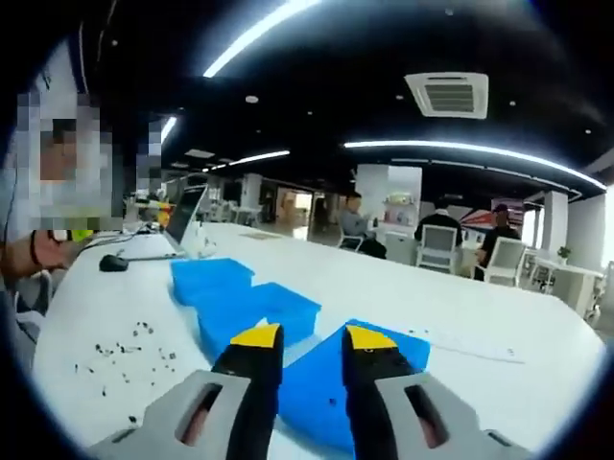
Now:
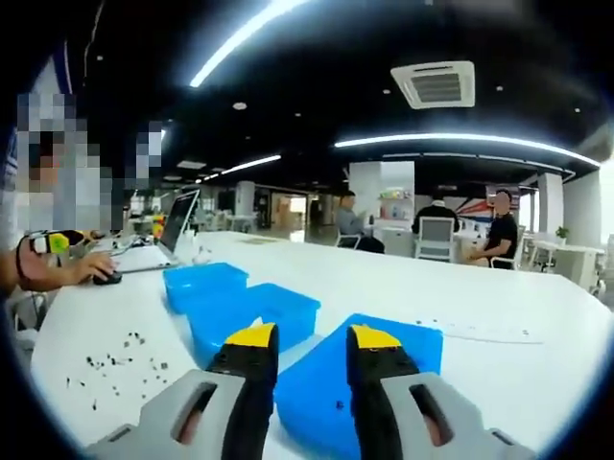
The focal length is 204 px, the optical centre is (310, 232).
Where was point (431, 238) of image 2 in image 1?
[433, 246]
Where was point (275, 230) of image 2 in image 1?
[279, 225]
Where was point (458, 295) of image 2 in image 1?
[451, 307]
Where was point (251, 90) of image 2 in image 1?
[265, 85]
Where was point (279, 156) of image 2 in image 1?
[288, 152]
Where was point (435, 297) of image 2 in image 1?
[429, 307]
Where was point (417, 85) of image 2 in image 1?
[430, 93]
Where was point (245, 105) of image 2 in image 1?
[257, 99]
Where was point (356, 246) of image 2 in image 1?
[358, 248]
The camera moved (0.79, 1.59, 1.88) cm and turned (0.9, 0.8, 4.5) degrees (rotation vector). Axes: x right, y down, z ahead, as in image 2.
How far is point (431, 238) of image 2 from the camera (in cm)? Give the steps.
Match in image 1: (433, 246)
Lens distortion: too large to triangulate
Depth ≈ 214.7 cm
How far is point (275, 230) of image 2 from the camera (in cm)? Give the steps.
Match in image 1: (279, 225)
Lens distortion: small
Without the rotation = (279, 225) rotated by (-0.9, -0.8, -4.5) degrees = (276, 231)
Disparity in x = 276 − 275 = 1 px, too small to triangulate
Depth ≈ 478.3 cm
